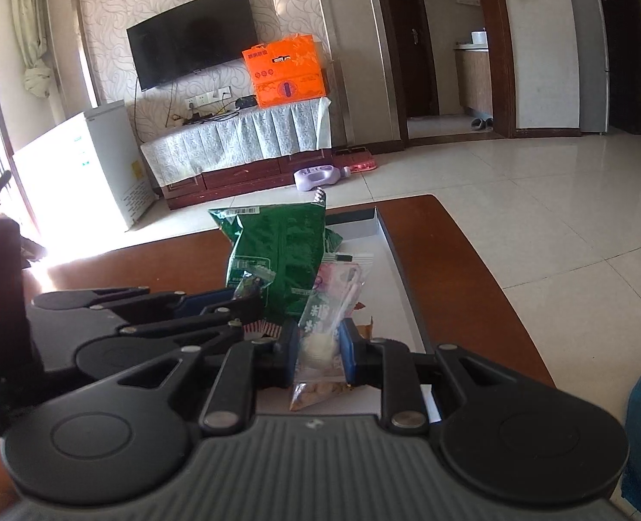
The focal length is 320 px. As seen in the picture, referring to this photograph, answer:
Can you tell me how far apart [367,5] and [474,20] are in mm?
2010

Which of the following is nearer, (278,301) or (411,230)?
(278,301)

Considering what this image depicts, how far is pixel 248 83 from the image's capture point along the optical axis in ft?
6.397

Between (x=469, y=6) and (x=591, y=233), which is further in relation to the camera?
(x=469, y=6)

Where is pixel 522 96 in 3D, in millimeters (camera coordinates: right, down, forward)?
(1668, -1330, 1981)

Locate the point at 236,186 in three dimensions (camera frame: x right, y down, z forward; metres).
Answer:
(-0.542, -0.470, 1.965)

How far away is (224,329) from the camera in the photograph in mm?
154

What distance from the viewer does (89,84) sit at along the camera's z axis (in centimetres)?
175.4

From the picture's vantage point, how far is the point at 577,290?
2.603 ft

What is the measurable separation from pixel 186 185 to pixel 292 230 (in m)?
1.944

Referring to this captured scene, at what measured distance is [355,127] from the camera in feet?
6.997

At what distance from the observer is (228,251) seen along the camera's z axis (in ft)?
1.532

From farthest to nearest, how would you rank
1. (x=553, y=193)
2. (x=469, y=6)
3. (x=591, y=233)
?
(x=469, y=6) → (x=553, y=193) → (x=591, y=233)

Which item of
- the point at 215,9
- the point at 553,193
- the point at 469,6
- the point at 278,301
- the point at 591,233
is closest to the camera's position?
the point at 278,301

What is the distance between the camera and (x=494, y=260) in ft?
3.352

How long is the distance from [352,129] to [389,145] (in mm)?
297

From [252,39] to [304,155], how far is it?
2.978ft

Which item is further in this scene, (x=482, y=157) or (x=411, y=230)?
(x=482, y=157)

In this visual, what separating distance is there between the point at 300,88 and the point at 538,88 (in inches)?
79.98

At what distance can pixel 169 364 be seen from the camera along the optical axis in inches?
2.88

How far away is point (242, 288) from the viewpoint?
8.95 inches

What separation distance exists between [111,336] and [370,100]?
7.440 feet

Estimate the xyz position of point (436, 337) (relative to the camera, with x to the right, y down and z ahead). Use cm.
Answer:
(10.5, 7.1, 27.1)
